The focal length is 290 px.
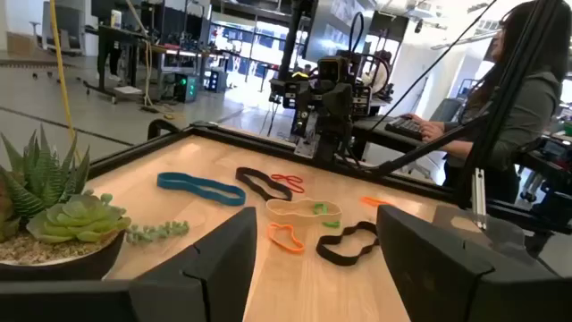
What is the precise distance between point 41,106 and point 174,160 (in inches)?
151.08

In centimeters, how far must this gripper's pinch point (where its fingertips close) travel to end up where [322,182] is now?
56.8

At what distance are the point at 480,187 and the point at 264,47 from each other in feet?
15.11

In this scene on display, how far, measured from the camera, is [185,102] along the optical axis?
4847 millimetres

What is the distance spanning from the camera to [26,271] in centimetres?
20.8

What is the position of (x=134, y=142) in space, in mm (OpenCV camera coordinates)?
(-1575, -220, 2949)

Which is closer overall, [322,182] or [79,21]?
[322,182]

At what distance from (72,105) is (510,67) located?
439.3 cm

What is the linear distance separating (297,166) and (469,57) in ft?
16.11

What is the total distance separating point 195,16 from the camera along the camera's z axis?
4584mm

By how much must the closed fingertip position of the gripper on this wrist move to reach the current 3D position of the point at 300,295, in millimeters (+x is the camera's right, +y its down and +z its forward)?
(4, 129, 216)

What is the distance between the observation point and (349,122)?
0.72 meters

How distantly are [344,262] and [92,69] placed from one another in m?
5.84

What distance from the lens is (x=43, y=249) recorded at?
220mm

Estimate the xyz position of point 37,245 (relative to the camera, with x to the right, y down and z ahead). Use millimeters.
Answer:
(-194, 63, 221)

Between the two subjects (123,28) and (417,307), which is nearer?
(417,307)

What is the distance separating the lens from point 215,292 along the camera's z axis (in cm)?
6.4

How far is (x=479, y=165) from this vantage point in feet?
2.31

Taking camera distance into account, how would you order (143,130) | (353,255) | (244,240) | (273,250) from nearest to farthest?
1. (244,240)
2. (273,250)
3. (353,255)
4. (143,130)

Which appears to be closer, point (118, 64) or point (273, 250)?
point (273, 250)

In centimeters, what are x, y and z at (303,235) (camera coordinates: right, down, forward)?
(2.3, 10.9, 44.3)

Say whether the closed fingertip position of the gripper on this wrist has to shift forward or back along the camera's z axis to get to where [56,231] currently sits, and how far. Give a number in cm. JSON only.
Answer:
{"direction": "forward", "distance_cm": 11.8}

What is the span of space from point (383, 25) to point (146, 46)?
148.74 inches

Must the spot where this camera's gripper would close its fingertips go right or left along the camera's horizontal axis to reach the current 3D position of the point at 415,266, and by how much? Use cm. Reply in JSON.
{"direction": "right", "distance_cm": 2.5}

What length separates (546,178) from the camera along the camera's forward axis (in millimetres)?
740

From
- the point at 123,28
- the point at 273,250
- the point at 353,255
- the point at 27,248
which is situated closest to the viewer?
the point at 27,248

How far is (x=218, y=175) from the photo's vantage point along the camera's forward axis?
57.3 centimetres
